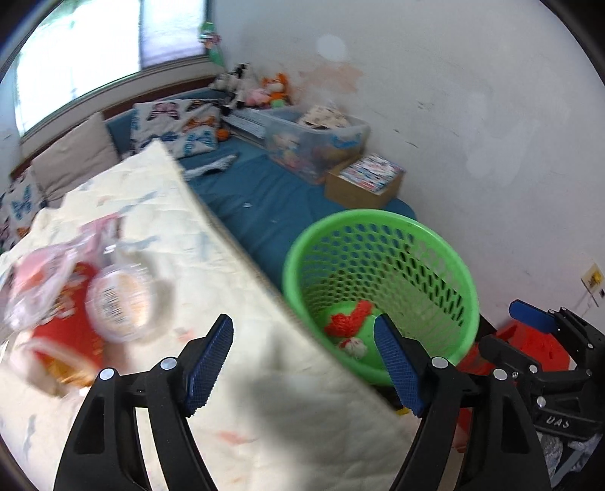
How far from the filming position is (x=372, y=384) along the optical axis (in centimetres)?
19.0

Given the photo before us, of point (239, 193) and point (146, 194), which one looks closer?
point (146, 194)

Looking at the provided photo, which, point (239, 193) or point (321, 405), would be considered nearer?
point (321, 405)

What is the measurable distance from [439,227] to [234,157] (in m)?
0.999

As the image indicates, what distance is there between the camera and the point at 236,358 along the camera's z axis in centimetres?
16.7

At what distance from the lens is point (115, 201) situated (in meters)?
0.309

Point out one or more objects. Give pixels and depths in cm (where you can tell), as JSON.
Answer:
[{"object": "crumpled white paper ball", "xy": [353, 345], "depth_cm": 40.4}, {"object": "red packet", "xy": [72, 332]}, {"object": "green perforated basket", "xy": [435, 241], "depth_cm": 32.7}, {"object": "quilt", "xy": [151, 211], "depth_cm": 28.8}, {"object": "plastic wrapper", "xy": [44, 276]}, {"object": "red knitted scrap", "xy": [348, 318], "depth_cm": 45.8}]

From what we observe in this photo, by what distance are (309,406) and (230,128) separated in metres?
1.574

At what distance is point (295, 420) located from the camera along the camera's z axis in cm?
13.7

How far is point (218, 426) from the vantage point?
128 mm

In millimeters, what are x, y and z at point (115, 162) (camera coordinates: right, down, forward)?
(-1126, -569, 981)

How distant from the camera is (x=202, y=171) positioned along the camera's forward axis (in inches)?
37.49

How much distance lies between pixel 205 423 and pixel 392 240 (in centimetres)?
36.8

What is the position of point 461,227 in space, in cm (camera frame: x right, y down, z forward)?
(60.4, -11.0, 72.3)

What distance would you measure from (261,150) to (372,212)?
3.255 ft

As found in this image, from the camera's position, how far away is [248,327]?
0.186 metres

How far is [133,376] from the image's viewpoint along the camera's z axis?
65 mm

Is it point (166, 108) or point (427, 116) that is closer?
point (427, 116)
